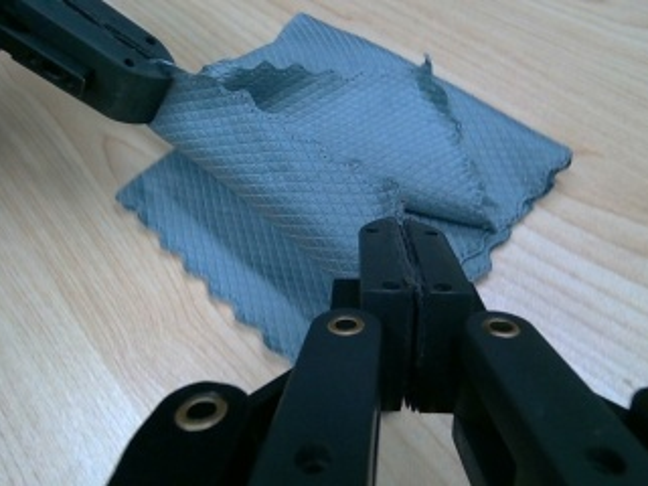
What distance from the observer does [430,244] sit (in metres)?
0.090

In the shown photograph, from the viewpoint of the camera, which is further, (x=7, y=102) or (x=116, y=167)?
(x=7, y=102)

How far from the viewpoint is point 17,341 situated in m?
0.150

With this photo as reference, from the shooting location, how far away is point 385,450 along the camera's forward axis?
0.117m

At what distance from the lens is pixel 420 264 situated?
0.270ft

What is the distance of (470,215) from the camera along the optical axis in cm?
13.5

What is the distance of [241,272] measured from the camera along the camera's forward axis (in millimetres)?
152

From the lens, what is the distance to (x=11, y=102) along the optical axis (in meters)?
0.217

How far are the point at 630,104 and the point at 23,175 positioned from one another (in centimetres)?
25.3

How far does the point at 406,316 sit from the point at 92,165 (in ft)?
0.538

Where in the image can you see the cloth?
[339,150]

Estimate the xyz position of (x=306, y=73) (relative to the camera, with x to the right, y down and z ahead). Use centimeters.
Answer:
(-0.6, -6.5, 17.1)

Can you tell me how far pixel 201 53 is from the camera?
0.222 m

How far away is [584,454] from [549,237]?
114mm

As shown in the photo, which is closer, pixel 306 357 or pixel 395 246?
pixel 306 357

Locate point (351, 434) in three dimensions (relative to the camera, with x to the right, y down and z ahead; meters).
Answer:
(0.003, 0.021, 0.049)

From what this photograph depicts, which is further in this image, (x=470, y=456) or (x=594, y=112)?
(x=594, y=112)

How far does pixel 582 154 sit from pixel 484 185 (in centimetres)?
4.7
